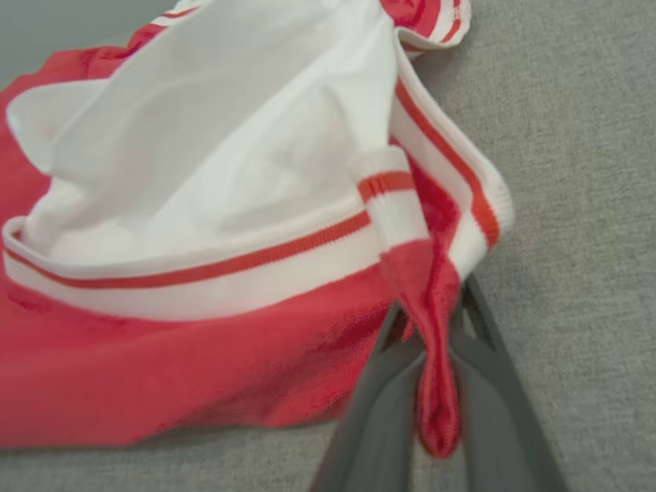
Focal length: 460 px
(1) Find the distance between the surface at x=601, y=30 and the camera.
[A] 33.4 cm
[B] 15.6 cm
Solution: B
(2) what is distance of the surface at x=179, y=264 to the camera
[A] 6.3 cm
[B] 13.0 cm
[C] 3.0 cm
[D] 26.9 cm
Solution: B
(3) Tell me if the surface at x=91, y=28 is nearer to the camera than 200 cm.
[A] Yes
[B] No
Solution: A
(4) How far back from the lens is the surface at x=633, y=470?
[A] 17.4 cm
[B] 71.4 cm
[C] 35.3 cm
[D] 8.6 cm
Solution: D
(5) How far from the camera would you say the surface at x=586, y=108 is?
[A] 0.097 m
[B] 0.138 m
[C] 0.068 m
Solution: B
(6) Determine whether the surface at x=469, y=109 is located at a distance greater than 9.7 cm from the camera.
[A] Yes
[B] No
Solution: A
